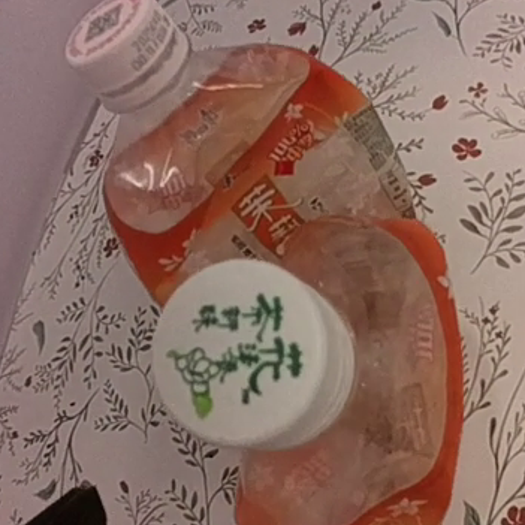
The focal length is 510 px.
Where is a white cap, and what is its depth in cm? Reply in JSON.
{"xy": [252, 347], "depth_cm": 7.3}
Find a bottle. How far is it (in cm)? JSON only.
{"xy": [317, 362], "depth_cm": 7.1}
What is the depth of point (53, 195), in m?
0.410
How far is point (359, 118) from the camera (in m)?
0.185
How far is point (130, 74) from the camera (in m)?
0.119
